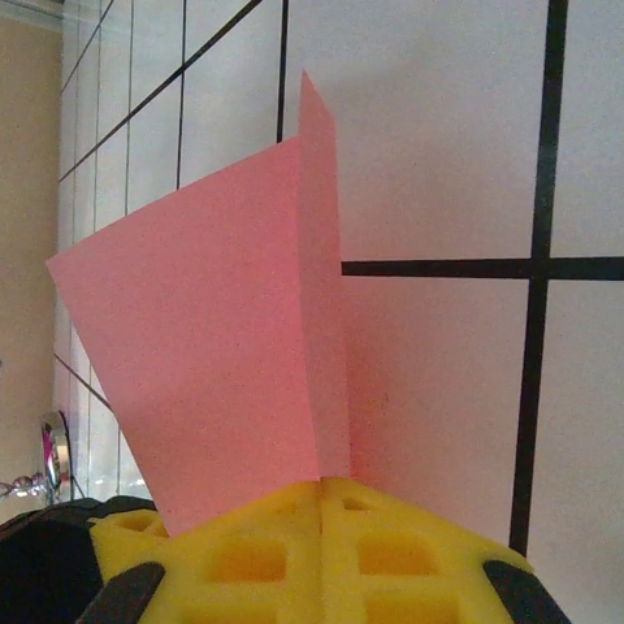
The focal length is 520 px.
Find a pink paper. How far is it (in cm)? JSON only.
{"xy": [202, 299], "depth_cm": 12.1}
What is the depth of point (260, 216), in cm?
11.6
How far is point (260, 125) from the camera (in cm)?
18.7
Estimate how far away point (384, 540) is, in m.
0.070
